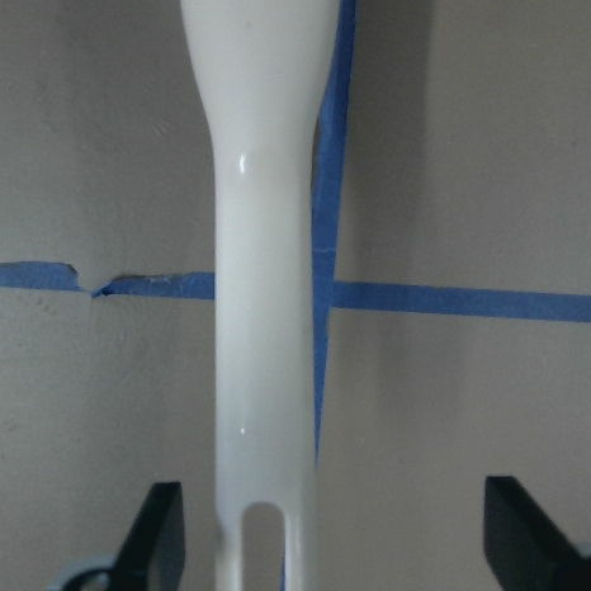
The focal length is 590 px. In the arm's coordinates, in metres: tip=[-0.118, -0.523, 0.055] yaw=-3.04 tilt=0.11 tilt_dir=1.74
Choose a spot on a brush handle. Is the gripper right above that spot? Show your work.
Brush handle: at (260, 36)
Spot straight below the gripper: (318, 410)
Offset right in the image ≈ -0.014 m
Offset up in the image ≈ 0.119 m
Image right, in the arm's axes = (cos(yaw), sin(yaw)) = (cos(-3.04), sin(-3.04)) = (-0.995, -0.101)
Image up, in the arm's axes = (-sin(yaw), cos(yaw)) = (0.101, -0.995)
Move = offset right * image right + offset up * image up = -0.014 * (-0.995, -0.101) + 0.119 * (0.101, -0.995) = (0.026, -0.117) m
Goal = tip + move = (-0.118, -0.523) + (0.026, -0.117) = (-0.092, -0.640) m
Length of the move = sqrt(0.026^2 + (-0.117)^2) = 0.120 m
Lined up (within 0.02 m)? 0.120 >= 0.02, so no
